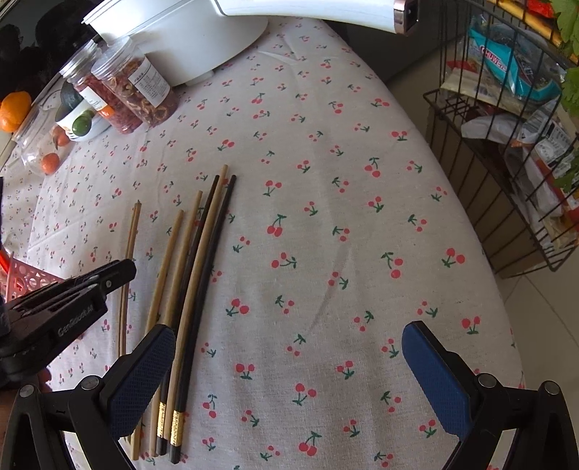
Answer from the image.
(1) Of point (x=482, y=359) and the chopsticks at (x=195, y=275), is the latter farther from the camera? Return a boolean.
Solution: true
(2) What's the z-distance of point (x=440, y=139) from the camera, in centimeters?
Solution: About 34.4 cm from the camera.
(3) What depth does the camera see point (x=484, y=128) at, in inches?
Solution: 9.5 in.
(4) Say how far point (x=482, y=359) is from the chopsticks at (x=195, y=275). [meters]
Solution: Around 0.209 m, point to point.
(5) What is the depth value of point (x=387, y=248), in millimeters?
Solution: Point (x=387, y=248) sits about 167 mm away.
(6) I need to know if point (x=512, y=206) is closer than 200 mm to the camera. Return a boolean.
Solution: false
